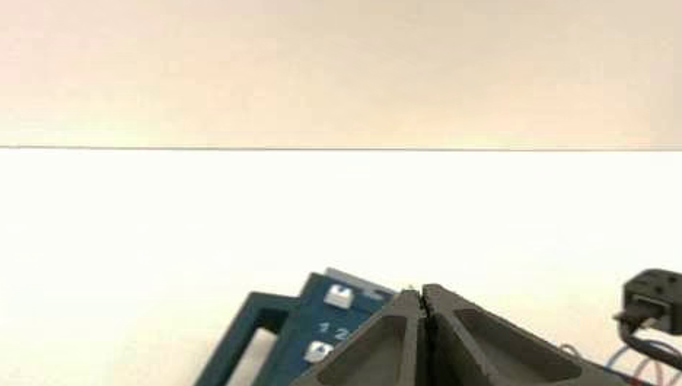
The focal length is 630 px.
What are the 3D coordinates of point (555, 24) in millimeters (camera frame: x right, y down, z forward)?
(246, -193, 710)

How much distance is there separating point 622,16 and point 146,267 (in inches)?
23.40

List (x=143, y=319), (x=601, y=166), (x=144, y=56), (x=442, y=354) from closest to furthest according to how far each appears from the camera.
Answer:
(x=442, y=354), (x=143, y=319), (x=144, y=56), (x=601, y=166)

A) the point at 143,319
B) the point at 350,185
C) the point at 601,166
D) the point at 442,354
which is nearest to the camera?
the point at 442,354

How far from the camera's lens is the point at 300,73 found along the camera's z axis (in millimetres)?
711

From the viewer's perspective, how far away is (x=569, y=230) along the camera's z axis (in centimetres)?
74.1

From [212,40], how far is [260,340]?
1.027 feet

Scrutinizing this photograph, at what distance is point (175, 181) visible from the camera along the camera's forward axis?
0.719 meters

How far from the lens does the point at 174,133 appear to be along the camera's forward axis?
2.439ft

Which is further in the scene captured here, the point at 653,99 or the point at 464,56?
the point at 653,99

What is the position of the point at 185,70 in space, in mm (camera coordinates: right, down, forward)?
(-165, -131, 690)

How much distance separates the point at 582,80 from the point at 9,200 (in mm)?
666

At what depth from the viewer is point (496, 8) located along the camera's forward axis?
2.252 ft

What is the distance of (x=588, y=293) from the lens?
0.676m

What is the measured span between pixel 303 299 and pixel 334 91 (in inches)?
11.68

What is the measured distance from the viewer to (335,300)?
0.520 meters

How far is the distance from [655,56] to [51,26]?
68.4 centimetres

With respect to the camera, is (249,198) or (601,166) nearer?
(249,198)

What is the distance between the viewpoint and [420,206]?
73.9 cm

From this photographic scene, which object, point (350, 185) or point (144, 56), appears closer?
point (144, 56)

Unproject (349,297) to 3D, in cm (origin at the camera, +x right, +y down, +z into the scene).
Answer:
(0.7, 8.7, 52.2)

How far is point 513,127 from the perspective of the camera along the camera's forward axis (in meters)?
0.809

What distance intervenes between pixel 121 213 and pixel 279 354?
0.931 ft
